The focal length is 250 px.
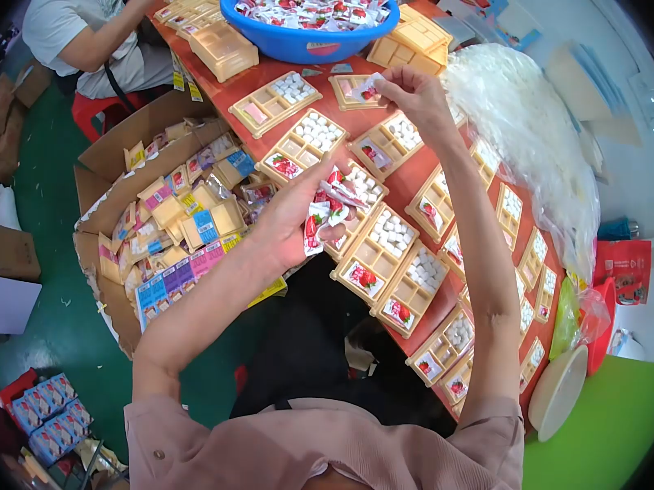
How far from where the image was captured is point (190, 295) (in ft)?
0.796

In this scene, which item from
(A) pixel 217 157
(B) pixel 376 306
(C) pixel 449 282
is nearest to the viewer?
(B) pixel 376 306

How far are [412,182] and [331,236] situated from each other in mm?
200

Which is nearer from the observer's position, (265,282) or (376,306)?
(265,282)

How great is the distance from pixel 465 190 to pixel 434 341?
9.51 inches

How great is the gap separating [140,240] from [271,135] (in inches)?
17.02

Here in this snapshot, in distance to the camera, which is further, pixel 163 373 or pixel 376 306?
pixel 376 306

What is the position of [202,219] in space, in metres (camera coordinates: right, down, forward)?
(-0.263, -0.054, 0.482)

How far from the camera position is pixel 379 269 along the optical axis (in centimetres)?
37.1

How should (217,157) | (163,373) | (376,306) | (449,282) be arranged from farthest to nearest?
1. (217,157)
2. (449,282)
3. (376,306)
4. (163,373)

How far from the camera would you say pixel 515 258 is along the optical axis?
430 mm

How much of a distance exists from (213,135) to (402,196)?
446 millimetres

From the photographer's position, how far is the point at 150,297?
0.450 meters

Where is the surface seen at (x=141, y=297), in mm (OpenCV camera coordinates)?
(-426, 119, 453)

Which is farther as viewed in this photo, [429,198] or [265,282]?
[429,198]

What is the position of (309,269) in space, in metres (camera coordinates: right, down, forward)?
(-0.036, 0.050, 0.515)

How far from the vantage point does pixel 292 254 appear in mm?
246

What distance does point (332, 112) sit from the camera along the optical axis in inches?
14.80

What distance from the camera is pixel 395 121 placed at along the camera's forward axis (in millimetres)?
384

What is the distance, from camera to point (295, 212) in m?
0.239

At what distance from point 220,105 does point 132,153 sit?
0.618 metres

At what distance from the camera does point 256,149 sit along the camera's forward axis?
345 millimetres

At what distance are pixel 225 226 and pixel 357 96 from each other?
0.363m
